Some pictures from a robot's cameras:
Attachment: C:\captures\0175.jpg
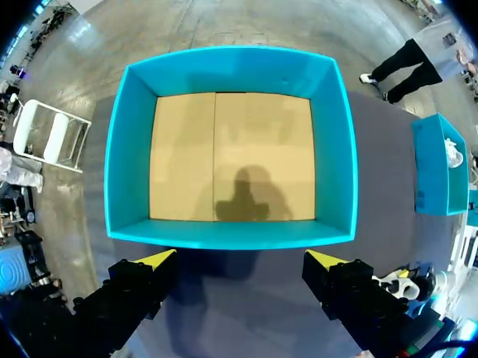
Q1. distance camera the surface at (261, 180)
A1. 345 mm

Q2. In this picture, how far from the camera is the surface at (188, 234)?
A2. 240 mm

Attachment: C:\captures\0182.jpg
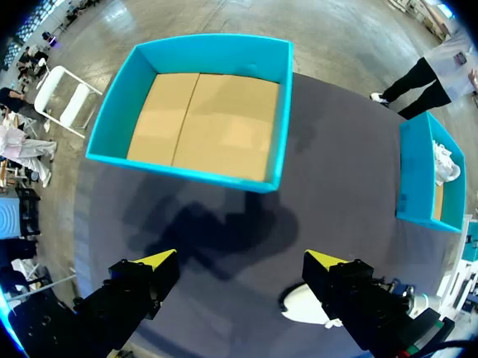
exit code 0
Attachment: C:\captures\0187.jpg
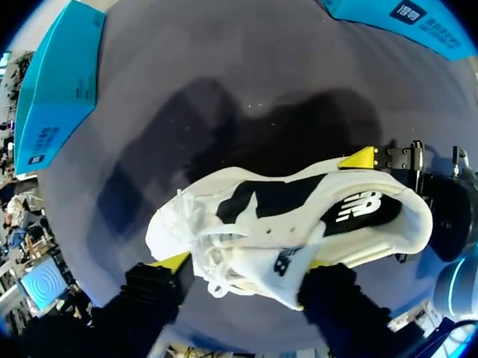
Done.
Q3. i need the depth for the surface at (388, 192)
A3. 99 mm

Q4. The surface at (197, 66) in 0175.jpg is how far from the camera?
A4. 263 mm

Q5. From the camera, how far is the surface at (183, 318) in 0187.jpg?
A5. 282 mm

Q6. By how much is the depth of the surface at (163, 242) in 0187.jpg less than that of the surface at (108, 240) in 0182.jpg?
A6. 207 mm

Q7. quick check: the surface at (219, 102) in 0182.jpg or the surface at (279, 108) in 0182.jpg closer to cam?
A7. the surface at (279, 108) in 0182.jpg

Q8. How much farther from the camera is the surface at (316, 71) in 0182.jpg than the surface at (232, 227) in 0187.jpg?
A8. 1090 mm

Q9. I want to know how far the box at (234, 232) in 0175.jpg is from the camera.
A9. 264 mm

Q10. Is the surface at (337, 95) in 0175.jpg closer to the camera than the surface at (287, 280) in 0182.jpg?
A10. yes

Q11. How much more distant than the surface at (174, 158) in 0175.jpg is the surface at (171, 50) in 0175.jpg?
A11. 698 mm

